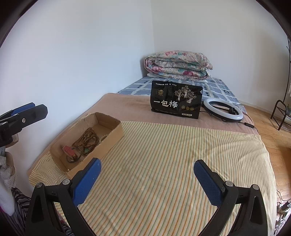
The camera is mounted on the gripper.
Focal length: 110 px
From the camera, how far is the striped cloth at (163,154)?
33.6 cm
In terms of depth, which comes first from the camera: point (207,189) or point (132,134)?
point (207,189)
Let me know the depth of point (211,117).
48.7 cm
Relative to the camera, is point (164,154) nearer than point (189,172)?
no
I need to know which is nearer the camera, point (137,196) or point (156,102).
point (137,196)
What distance is there between point (137,196) and the striped cloth at (163,154)?
15.2 cm
